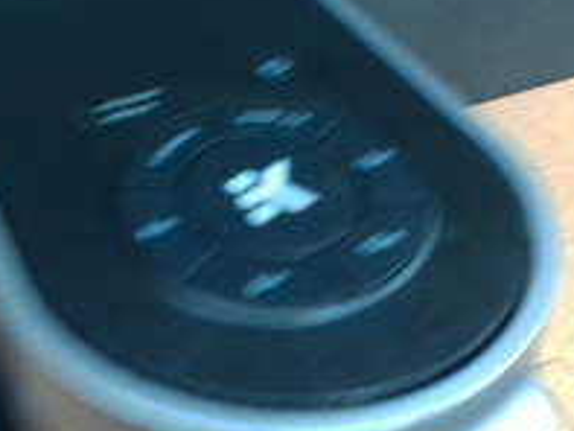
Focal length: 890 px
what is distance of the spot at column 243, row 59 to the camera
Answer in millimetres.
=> 228 millimetres.
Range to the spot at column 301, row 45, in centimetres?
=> 23.5 centimetres.
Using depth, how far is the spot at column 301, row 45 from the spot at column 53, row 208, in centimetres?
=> 8.4 centimetres.
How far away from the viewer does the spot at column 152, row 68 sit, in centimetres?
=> 22.3 centimetres.
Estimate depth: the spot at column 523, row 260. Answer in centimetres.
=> 18.2 centimetres.
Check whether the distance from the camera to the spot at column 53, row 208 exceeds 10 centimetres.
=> Yes.
